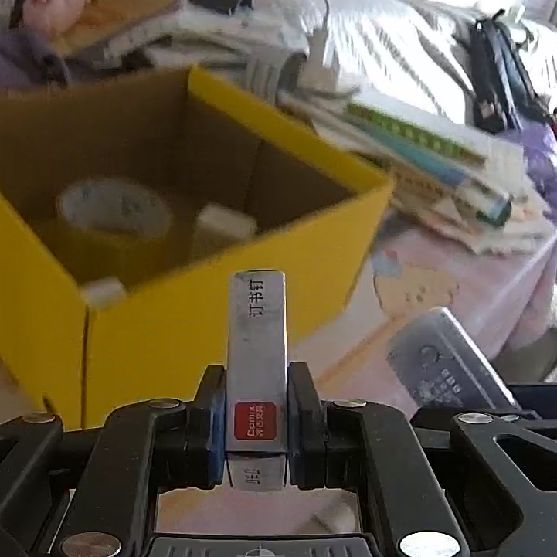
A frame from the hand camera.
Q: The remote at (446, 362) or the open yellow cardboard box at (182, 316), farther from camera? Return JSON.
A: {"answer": "open yellow cardboard box"}
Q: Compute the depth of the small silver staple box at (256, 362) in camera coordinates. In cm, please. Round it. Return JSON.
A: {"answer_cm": 13}
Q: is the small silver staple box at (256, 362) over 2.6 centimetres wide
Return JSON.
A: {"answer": false}
